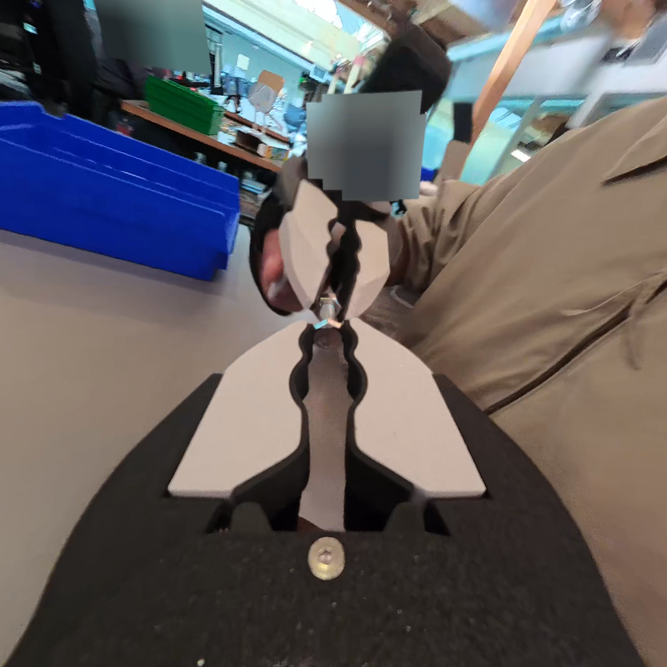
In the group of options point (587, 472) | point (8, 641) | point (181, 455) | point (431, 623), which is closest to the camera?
point (431, 623)

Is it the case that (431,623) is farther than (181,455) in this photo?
No

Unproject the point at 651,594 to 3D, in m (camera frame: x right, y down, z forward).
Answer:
(0.181, 0.149, 0.170)

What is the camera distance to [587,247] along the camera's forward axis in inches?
11.15

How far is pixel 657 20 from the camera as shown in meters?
3.118

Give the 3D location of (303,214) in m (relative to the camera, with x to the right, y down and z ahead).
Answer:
(-0.017, -0.065, 0.171)

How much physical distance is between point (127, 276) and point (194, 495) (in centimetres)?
39.6

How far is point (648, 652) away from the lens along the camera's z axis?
162 mm

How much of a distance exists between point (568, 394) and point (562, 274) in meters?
0.115

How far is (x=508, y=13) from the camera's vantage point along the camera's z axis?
10.901 ft

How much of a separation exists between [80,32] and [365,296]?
249.9 cm

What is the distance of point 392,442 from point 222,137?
1.908 m

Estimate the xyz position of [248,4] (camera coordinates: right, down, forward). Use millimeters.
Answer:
(-1387, -5297, 5160)

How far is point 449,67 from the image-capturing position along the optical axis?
7.12 inches

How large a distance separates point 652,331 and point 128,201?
0.499 metres

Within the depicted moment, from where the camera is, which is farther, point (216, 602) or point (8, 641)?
point (8, 641)

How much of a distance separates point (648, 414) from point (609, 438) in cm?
2.7

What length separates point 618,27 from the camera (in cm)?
327.1

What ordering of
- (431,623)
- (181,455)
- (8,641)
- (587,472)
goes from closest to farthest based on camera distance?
(431,623)
(181,455)
(8,641)
(587,472)

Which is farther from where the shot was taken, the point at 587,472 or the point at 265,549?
the point at 587,472

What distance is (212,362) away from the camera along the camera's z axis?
12.32 inches

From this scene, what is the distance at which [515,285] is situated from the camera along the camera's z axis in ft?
1.069

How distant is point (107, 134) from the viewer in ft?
1.552
